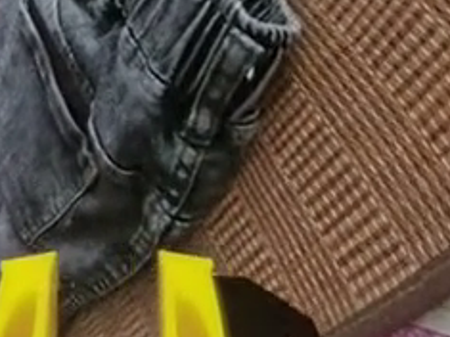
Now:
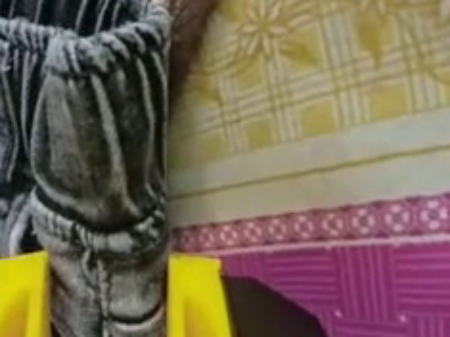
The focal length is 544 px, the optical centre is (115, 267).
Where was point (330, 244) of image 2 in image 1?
out of view
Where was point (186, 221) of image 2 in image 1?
out of view
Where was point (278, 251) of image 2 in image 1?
out of view
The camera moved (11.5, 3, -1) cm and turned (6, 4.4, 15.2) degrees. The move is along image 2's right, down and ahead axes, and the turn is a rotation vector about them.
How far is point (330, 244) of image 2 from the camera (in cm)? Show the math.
Match in image 1: out of view, so can't triangulate
Depth by eye ≈ 16.4 cm
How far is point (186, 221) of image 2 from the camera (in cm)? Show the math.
Match in image 1: out of view, so can't triangulate
Depth by eye ≈ 20.8 cm
